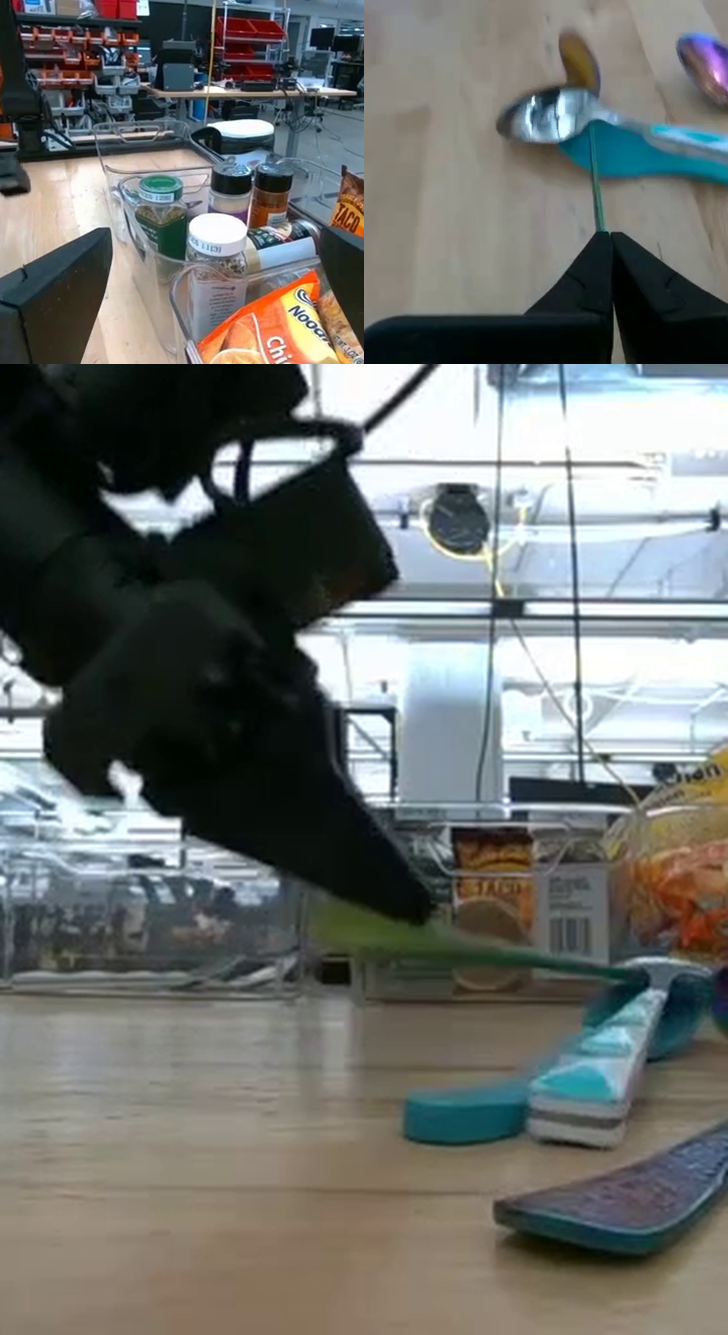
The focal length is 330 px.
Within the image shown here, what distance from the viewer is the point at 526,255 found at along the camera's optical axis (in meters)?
0.155

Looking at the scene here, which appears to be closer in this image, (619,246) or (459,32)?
(619,246)

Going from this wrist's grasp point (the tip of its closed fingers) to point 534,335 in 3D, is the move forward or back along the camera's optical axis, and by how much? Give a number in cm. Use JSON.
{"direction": "back", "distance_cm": 7.3}

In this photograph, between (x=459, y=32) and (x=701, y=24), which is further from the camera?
(x=459, y=32)

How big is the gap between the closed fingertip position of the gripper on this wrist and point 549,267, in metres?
0.049

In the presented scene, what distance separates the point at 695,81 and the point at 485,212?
129mm

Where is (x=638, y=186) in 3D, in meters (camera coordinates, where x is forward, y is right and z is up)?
(0.159, 0.046, -0.002)

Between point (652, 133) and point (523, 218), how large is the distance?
0.256ft

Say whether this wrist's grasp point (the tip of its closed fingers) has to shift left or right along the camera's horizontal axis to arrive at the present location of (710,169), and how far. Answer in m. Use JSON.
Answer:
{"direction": "right", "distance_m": 0.059}

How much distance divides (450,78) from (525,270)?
143 millimetres

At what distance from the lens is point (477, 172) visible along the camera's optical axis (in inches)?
7.23

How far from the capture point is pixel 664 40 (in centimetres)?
20.2

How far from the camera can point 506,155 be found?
0.185 m

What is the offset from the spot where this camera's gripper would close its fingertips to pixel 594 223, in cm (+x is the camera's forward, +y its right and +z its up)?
(4.7, 0.3, 0.0)

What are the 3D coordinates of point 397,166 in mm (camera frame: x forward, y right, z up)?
(198, -85, 9)

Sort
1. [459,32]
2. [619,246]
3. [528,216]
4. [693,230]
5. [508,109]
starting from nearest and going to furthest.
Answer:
1. [619,246]
2. [693,230]
3. [528,216]
4. [508,109]
5. [459,32]

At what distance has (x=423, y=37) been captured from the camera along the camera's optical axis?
25.4 cm

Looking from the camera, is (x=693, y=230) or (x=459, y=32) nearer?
(x=693, y=230)

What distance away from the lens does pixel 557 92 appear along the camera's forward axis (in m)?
0.174

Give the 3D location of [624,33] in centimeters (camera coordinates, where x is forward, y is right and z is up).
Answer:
(21.2, 5.2, 9.8)

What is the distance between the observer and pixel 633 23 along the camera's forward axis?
0.215 meters

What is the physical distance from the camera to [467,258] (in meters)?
0.161

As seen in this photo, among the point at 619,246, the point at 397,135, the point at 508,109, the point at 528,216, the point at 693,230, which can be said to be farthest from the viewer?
the point at 397,135

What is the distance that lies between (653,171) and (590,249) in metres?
0.084

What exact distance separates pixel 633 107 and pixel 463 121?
0.333 ft

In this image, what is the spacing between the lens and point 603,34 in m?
0.216
